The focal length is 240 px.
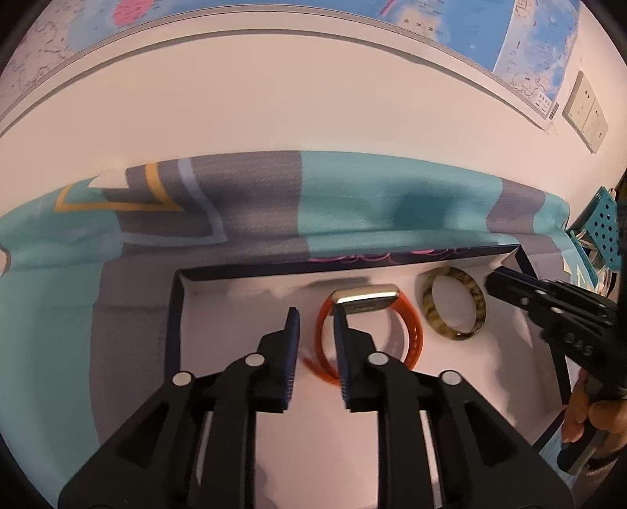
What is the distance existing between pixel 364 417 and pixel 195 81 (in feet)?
0.774

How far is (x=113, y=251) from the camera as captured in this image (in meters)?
0.161

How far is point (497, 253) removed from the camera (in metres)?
0.184

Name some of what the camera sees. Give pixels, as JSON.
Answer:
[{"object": "orange watch band", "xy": [415, 333]}]

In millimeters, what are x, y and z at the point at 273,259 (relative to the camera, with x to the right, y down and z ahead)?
(-24, 4, 136)

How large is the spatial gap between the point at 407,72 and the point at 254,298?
0.196 meters

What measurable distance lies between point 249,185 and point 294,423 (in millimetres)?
163

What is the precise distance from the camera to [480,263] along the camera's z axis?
189 millimetres

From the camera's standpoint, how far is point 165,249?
6.46 inches

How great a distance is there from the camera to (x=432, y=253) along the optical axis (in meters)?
0.158

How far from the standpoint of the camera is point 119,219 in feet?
0.533

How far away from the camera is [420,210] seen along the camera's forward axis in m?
0.226

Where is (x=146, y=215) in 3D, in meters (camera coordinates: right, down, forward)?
(-0.147, -0.032, 0.170)

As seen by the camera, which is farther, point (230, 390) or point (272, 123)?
point (272, 123)

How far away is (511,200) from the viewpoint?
9.82 inches

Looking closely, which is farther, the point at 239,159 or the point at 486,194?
the point at 486,194

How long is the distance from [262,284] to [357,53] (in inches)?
6.59

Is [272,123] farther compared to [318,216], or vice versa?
[318,216]
